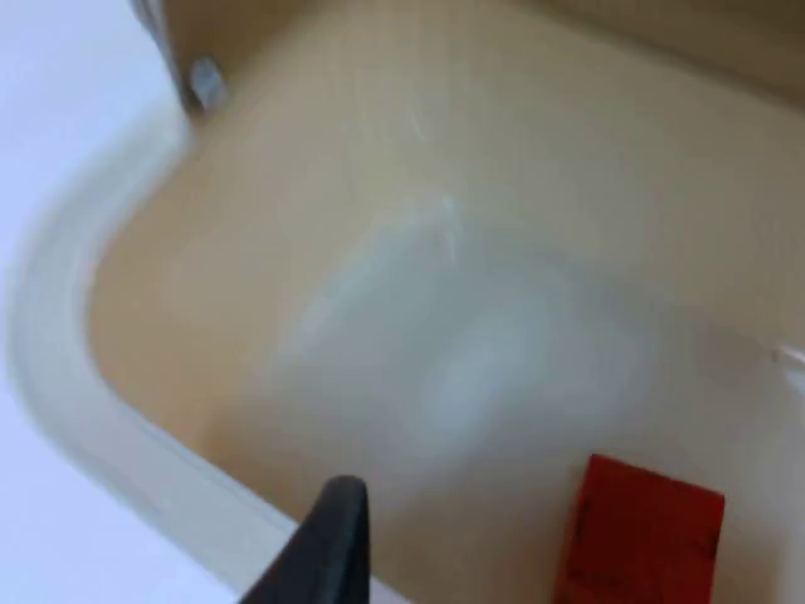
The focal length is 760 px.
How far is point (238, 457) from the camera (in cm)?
35.3
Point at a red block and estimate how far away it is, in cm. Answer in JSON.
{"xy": [642, 546], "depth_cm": 30.6}
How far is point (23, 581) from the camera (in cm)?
33.2
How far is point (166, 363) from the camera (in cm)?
32.0
